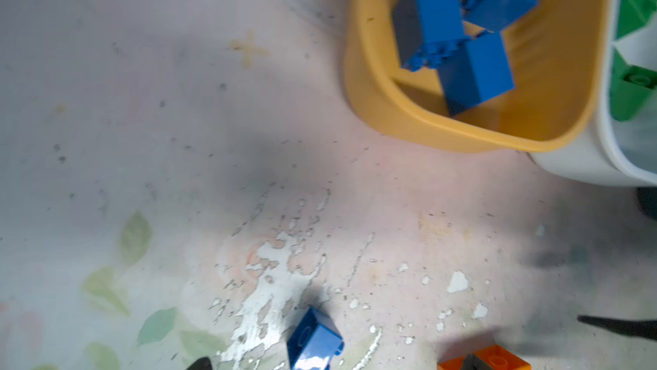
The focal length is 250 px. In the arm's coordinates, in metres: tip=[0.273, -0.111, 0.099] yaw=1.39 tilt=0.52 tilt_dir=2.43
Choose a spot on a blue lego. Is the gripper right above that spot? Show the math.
Blue lego: at (476, 75)
Spot straight below the gripper: (297, 292)
Offset right in the picture ~ 0.117 m
Offset up in the picture ~ 0.141 m
Picture right, in the arm's axes = (cos(yaw), sin(yaw)) = (cos(1.39), sin(1.39)) = (0.180, 0.984)
Picture up, in the arm's axes = (-sin(yaw), cos(yaw)) = (-0.984, 0.180)
Move = offset right * picture right + offset up * picture up = 0.117 * (0.180, 0.984) + 0.141 * (-0.984, 0.180) = (-0.118, 0.141) m
Goal = tip + move = (0.273, -0.111) + (-0.118, 0.141) = (0.155, 0.030) m
Distance to move = sqrt((-0.118)**2 + 0.141**2) = 0.184 m
Lined up (within 0.02 m)? 0.184 >= 0.02, so no
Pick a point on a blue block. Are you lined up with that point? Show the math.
Blue block: at (316, 343)
Spot straight below the gripper: (297, 292)
Offset right in the picture ~ 0.007 m
Offset up in the picture ~ -0.021 m
Picture right, in the arm's axes = (cos(yaw), sin(yaw)) = (cos(1.39), sin(1.39)) = (0.180, 0.984)
Picture up, in the arm's axes = (-sin(yaw), cos(yaw)) = (-0.984, 0.180)
Move = offset right * picture right + offset up * picture up = 0.007 * (0.180, 0.984) + (-0.021) * (-0.984, 0.180) = (0.022, 0.003) m
Goal = tip + move = (0.273, -0.111) + (0.022, 0.003) = (0.295, -0.108) m
Distance to move = sqrt(0.022**2 + 0.003**2) = 0.022 m
Lined up (within 0.02 m)? 0.022 >= 0.02, so no
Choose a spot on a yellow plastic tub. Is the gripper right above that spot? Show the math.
Yellow plastic tub: at (536, 118)
Spot straight below the gripper: (297, 292)
Offset right in the picture ~ 0.168 m
Offset up in the picture ~ 0.118 m
Picture right, in the arm's axes = (cos(yaw), sin(yaw)) = (cos(1.39), sin(1.39)) = (0.180, 0.984)
Picture up, in the arm's axes = (-sin(yaw), cos(yaw)) = (-0.984, 0.180)
Move = offset right * picture right + offset up * picture up = 0.168 * (0.180, 0.984) + 0.118 * (-0.984, 0.180) = (-0.086, 0.187) m
Goal = tip + move = (0.273, -0.111) + (-0.086, 0.187) = (0.187, 0.076) m
Distance to move = sqrt((-0.086)**2 + 0.187**2) = 0.206 m
Lined up (within 0.02 m)? 0.206 >= 0.02, so no
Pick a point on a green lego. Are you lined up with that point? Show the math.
Green lego: at (638, 11)
Spot straight below the gripper: (297, 292)
Offset right in the picture ~ 0.262 m
Offset up in the picture ~ 0.202 m
Picture right, in the arm's axes = (cos(yaw), sin(yaw)) = (cos(1.39), sin(1.39)) = (0.180, 0.984)
Picture up, in the arm's axes = (-sin(yaw), cos(yaw)) = (-0.984, 0.180)
Move = offset right * picture right + offset up * picture up = 0.262 * (0.180, 0.984) + 0.202 * (-0.984, 0.180) = (-0.152, 0.294) m
Goal = tip + move = (0.273, -0.111) + (-0.152, 0.294) = (0.121, 0.183) m
Distance to move = sqrt((-0.152)**2 + 0.294**2) = 0.331 m
Lined up (within 0.02 m)? 0.331 >= 0.02, so no
